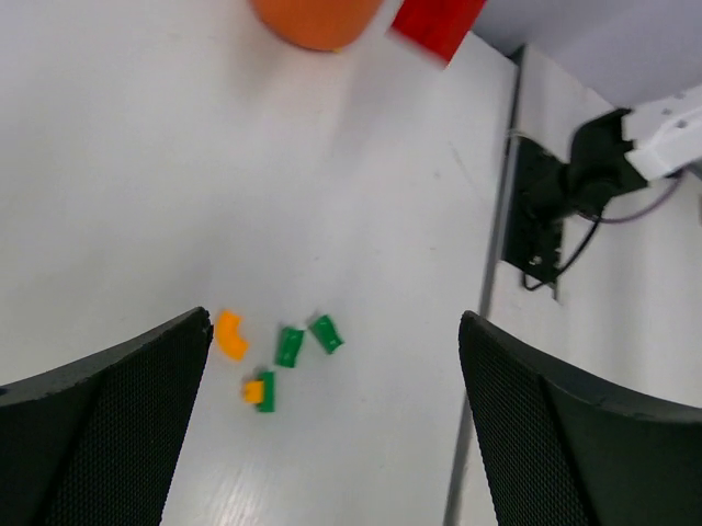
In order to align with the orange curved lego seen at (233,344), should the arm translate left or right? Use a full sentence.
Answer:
Relative to the gripper, the orange curved lego seen at (233,344) is on the left.
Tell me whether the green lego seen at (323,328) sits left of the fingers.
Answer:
yes
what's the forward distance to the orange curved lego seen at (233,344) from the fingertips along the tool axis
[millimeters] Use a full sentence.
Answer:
Ignoring sideways offset, the orange curved lego seen at (233,344) is ahead of the fingertips along the gripper's pointing direction by 88 mm.
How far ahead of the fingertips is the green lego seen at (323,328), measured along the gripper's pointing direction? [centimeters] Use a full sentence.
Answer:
The approach-axis offset between the TCP and the green lego seen at (323,328) is 12 cm.
